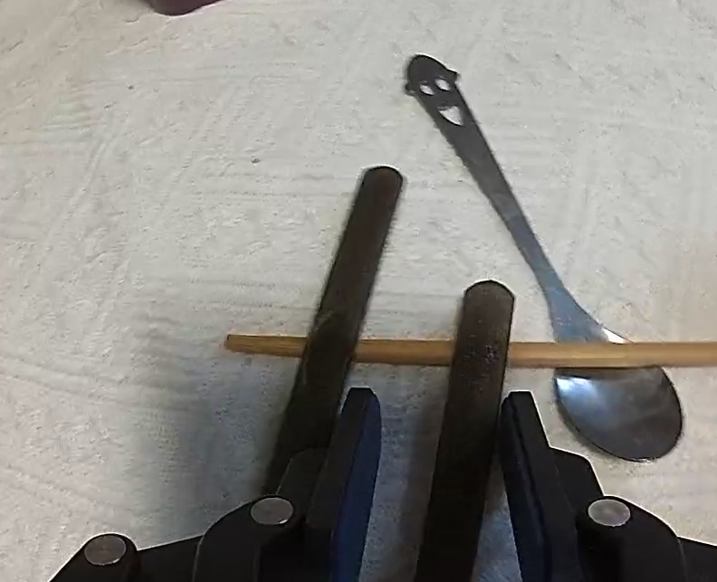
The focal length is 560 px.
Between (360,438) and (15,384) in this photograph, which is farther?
(15,384)

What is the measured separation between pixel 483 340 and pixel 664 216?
6.5cm

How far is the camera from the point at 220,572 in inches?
2.68

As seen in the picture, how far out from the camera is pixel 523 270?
0.138m

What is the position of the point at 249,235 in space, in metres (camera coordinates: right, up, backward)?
(-0.030, 0.015, -0.151)

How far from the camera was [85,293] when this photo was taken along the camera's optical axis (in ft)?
0.496

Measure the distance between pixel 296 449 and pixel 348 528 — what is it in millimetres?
41

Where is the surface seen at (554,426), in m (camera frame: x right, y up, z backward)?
(0.045, -0.033, -0.123)

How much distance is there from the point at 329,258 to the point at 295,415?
0.042 meters

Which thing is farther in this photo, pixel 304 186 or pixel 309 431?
pixel 304 186

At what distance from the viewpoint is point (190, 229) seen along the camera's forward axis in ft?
0.506

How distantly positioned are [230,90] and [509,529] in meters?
0.153

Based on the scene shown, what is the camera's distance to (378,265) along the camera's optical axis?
143 millimetres

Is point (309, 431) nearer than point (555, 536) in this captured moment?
No

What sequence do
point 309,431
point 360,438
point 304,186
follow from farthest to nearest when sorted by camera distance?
1. point 304,186
2. point 309,431
3. point 360,438

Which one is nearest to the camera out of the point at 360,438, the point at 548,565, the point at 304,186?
the point at 548,565

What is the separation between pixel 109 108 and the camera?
0.582 ft

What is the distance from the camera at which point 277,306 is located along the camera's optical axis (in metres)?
0.142

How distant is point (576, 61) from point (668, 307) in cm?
8.8

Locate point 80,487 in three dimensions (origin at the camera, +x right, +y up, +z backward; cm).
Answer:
(-7.6, -5.3, -13.1)

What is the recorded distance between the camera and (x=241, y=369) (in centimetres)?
13.7

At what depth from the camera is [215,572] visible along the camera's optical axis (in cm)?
6.8

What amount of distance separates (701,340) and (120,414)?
153mm
